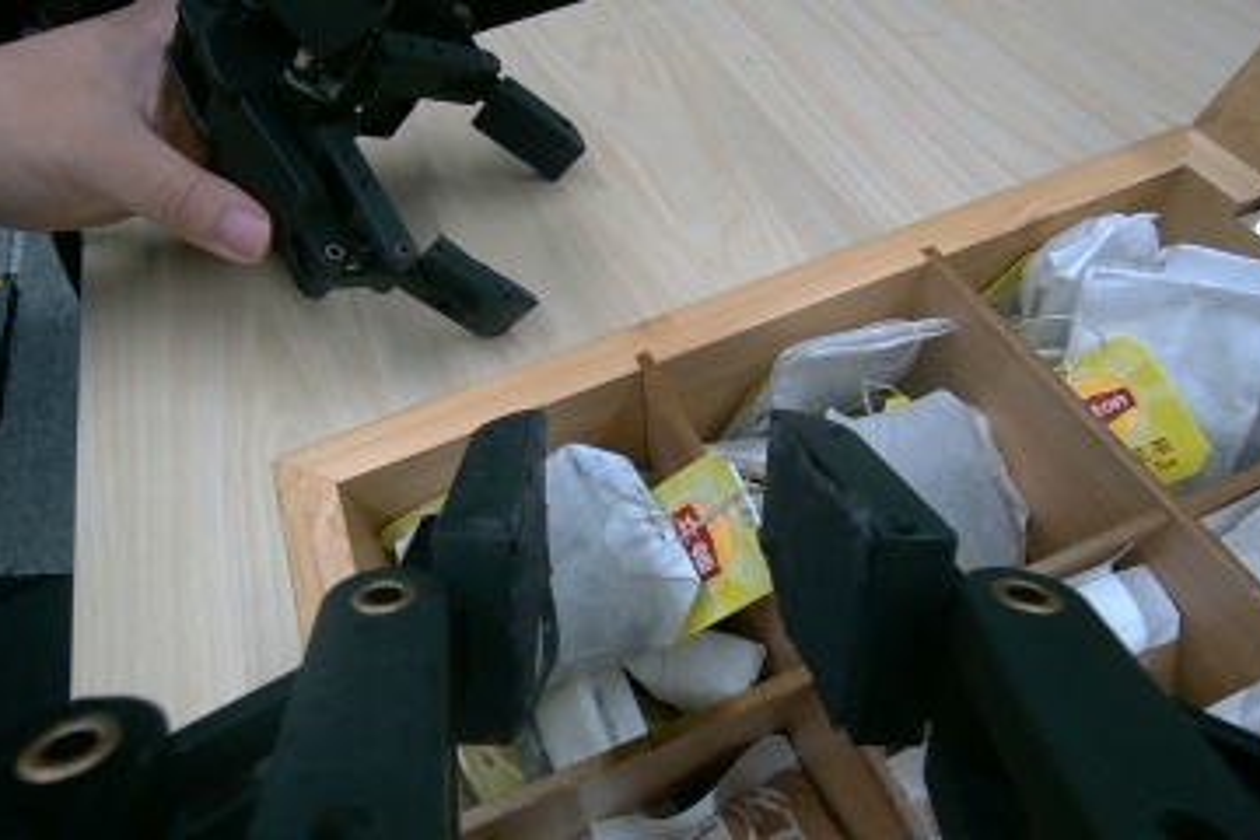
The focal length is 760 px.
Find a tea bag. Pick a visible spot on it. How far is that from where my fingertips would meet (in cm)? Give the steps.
Where the fingertips would meet: at (650, 463), depth ≈ 11.2 cm
Tea bag: at (624, 582), depth ≈ 13.2 cm
Forward = object depth - fingertip depth = 13.2 - 11.2 = 2.0 cm
Right of the fingertips ≈ -0.3 cm
Down from the fingertips ≈ 2.2 cm
Distance = √(forward² + right² + down²) = √(2.0² + (-0.3)² + 2.2²) = 3.0 cm
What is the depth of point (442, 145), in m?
0.332
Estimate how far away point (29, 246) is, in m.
1.323
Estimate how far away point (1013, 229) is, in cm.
17.1
